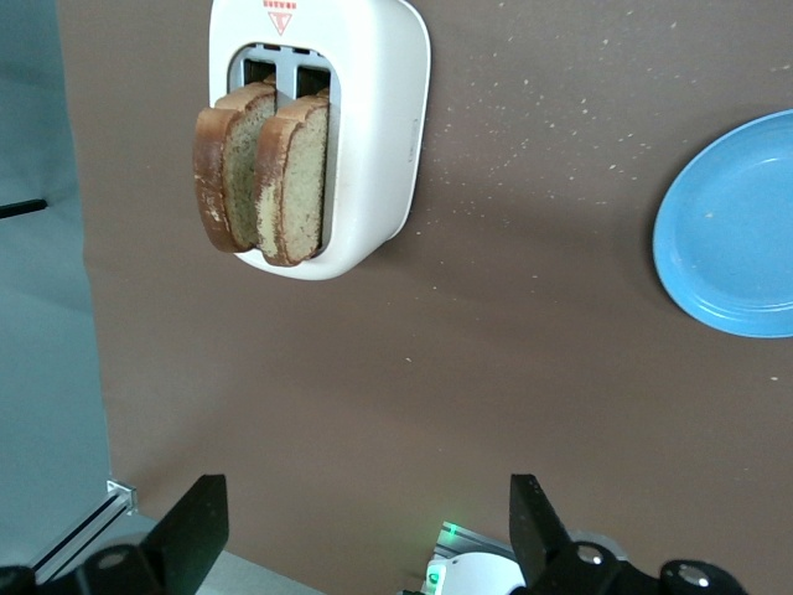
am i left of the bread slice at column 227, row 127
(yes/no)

no

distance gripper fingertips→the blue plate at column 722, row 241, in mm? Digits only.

421

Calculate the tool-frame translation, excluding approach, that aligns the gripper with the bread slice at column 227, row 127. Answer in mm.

left by 95, up by 157

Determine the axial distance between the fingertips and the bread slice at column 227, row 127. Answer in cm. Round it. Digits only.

14

